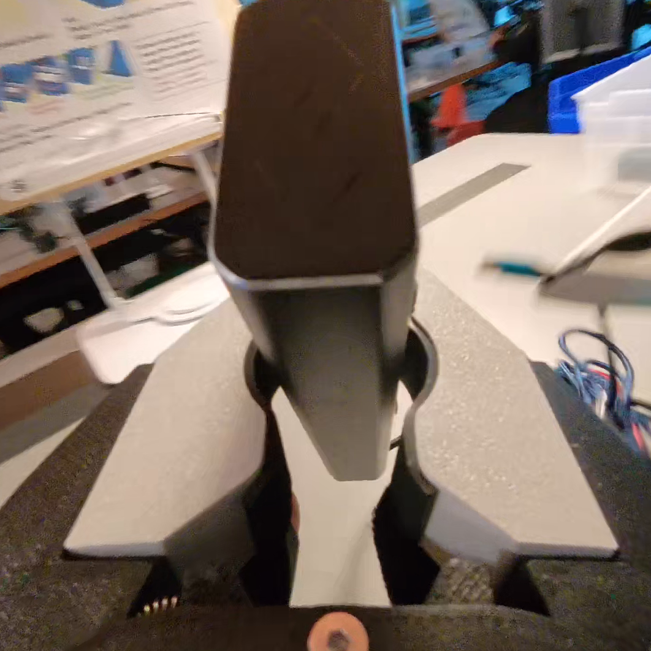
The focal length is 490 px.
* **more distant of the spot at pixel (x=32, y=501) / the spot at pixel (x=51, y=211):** The spot at pixel (x=51, y=211).
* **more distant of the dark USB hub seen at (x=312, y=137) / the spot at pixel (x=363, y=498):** The spot at pixel (x=363, y=498).
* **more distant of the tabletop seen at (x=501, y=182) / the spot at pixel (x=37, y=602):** The tabletop seen at (x=501, y=182).
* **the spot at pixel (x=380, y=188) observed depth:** 0.057 m.
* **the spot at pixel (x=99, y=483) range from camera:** 0.073 m.
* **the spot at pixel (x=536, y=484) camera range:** 0.071 m.
